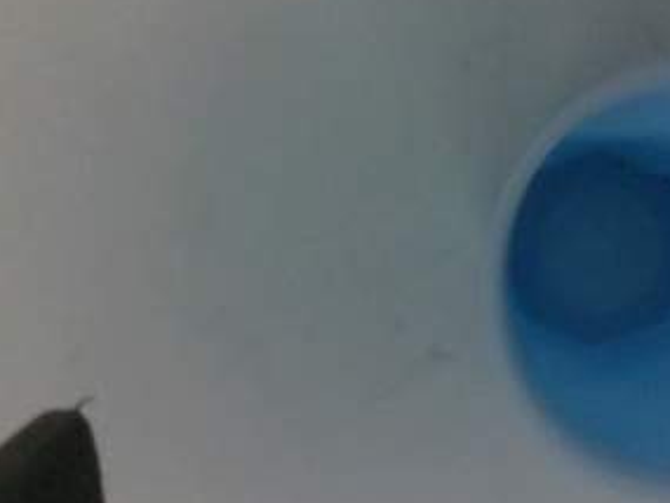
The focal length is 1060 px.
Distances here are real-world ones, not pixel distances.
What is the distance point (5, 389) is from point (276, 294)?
0.211ft

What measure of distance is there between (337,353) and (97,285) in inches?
2.22

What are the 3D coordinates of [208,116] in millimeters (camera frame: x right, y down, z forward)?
(-29, -31, 243)

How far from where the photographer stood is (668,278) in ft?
0.785

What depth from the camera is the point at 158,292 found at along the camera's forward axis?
24.6 centimetres

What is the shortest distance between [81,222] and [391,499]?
0.311ft

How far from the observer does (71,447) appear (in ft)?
0.359

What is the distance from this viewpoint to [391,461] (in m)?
0.246

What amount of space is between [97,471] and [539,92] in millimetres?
152

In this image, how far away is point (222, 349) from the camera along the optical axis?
24.6cm

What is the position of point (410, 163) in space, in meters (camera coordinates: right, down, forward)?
(0.017, -0.020, 0.241)

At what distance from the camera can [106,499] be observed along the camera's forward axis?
24.8 cm

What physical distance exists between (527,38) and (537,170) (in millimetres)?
30

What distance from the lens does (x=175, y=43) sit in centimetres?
24.2

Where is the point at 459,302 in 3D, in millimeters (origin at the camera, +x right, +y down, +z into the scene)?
(29, 12, 243)

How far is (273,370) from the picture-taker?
246 millimetres

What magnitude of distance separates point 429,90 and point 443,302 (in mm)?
48

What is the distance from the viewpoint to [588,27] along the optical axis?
23.6 cm
